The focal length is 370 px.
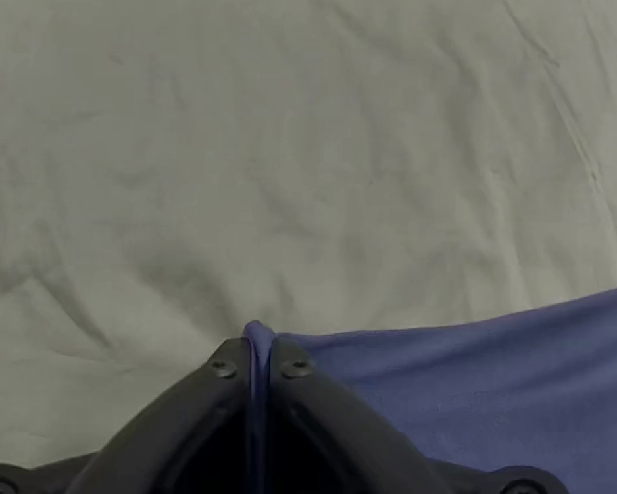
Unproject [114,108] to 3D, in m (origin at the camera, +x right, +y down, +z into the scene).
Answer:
(-0.092, -0.064, 0.151)

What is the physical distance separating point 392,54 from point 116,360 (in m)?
0.202

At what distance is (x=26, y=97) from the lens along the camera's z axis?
148mm

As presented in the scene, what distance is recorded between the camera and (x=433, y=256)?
145 mm

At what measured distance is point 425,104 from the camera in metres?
0.176

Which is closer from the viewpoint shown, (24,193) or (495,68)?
(24,193)

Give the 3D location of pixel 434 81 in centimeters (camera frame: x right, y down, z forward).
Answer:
(7.2, -8.7, 18.5)

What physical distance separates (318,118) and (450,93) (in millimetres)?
80

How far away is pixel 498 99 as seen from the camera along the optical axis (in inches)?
7.33

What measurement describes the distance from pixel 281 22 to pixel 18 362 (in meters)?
0.217

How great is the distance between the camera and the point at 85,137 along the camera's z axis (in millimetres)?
143

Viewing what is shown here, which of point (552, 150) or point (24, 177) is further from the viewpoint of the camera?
point (552, 150)

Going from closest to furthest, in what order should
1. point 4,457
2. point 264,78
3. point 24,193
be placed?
point 4,457
point 24,193
point 264,78

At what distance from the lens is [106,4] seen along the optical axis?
18.6 centimetres

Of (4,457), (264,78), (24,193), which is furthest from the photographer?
(264,78)

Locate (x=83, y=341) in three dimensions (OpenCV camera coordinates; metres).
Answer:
(-0.076, 0.036, 0.112)

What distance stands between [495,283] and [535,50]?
0.191 metres

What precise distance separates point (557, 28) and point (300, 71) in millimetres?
251

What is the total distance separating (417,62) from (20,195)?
8.49 inches

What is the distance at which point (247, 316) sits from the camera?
126mm

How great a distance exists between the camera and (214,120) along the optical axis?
0.156 meters

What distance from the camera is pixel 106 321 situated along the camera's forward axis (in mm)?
116
